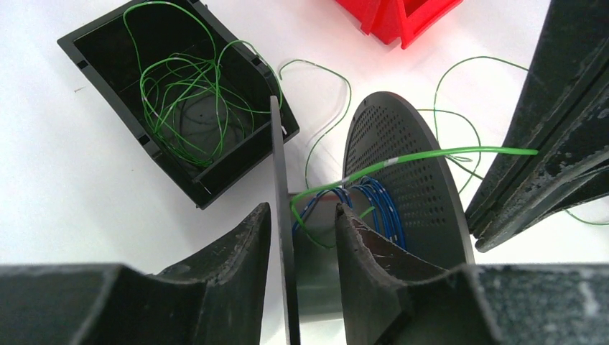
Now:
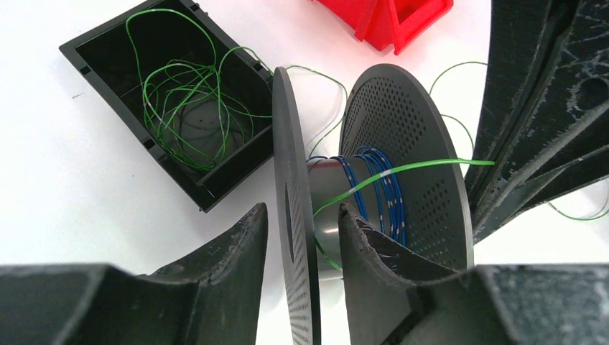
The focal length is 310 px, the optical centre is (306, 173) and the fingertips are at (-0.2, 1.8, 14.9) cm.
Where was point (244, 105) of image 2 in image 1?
[245, 100]
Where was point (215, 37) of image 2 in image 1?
[213, 31]
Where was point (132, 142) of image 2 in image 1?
[127, 138]
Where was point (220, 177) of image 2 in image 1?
[218, 174]
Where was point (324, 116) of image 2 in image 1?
[328, 112]
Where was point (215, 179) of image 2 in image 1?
[212, 175]
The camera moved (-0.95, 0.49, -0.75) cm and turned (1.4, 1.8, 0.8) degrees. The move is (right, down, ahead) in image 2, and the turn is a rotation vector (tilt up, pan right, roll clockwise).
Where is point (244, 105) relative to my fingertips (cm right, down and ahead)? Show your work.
Match in image 1: (245, 100)
Lens distortion: small
Without the rotation = (245, 100) rotated by (-1.4, -1.8, -0.8) degrees = (234, 108)
Disparity in x = 234 - 244 = -10 px
Pixels from centre = 234 - 306 = -72 px
Depth = (focal length · move right - pixels from centre · move ahead) / disparity = (310 · (-0.95) - (-72) · (-0.75)) / (-10) = (-294.5 - 54) / (-10) = -348.5 / (-10) = 34.9 cm
Right of the camera = (x - centre x) · depth / focal length = (244 - 306) · 34.9 / 310 = -7.0 cm
Down from the camera = (y - centre y) · depth / focal length = (105 - 173) · 34.9 / 310 = -7.7 cm
Offset = (right, down, depth) - fingertips = (-7.0, -7.7, 34.9) - (-0.2, 1.8, 14.9) = (-6.8, -9.5, 20.0) cm
Would the fingertips close on that exact spot? no
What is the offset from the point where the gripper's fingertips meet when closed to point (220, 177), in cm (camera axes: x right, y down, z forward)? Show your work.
Match in image 1: (218, 174)
Lens distortion: small
Without the rotation = (218, 174) rotated by (-1.4, -1.8, -0.8) degrees = (207, 183)
Disparity in x = 207 - 220 = -13 px
Pixels from centre = 207 - 306 = -99 px
Depth = (focal length · move right - pixels from centre · move ahead) / disparity = (310 · (-0.95) - (-99) · (-0.75)) / (-13) = (-294.5 - 74.25) / (-13) = -368.75 / (-13) = 28.4 cm
Right of the camera = (x - centre x) · depth / focal length = (220 - 306) · 28.4 / 310 = -7.9 cm
Down from the camera = (y - centre y) · depth / focal length = (177 - 173) · 28.4 / 310 = 0.4 cm
Offset = (right, down, depth) - fingertips = (-7.9, 0.4, 28.4) - (-0.2, 1.8, 14.9) = (-7.7, -1.4, 13.5) cm
Would the fingertips close on that exact spot? no
